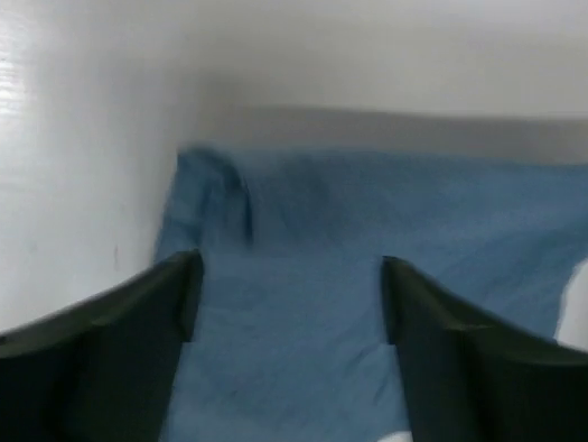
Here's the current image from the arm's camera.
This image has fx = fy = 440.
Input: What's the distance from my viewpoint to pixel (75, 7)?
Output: 22.5 centimeters
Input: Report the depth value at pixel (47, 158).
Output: 24.5 centimeters
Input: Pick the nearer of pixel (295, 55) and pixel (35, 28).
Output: pixel (35, 28)
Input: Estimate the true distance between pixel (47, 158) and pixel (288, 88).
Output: 14.9 centimeters
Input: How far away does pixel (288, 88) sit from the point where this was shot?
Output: 28.7 centimeters
